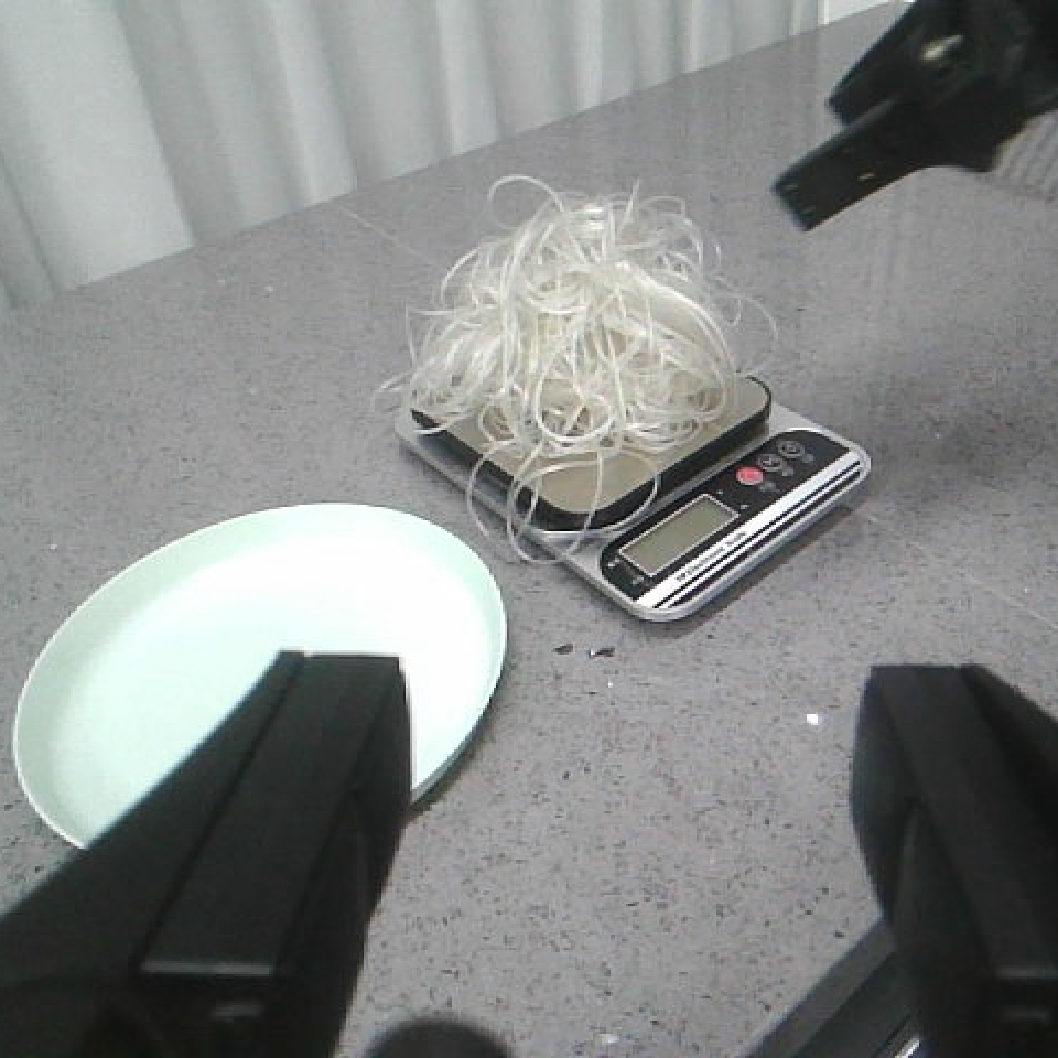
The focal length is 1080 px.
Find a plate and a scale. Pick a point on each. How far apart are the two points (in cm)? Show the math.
Plate: pixel (177, 638), depth ≈ 45.4 cm
Scale: pixel (666, 534), depth ≈ 46.7 cm
Gap across the image ≈ 20.9 cm
Depth gap = 46.7 − 45.4 = 1.3 cm
Distance = √(gap across the image² + depth gap²) = √(20.9² + 1.3²) = 20.9 cm
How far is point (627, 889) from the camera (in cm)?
36.2
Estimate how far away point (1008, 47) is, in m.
0.311
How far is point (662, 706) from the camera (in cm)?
42.1
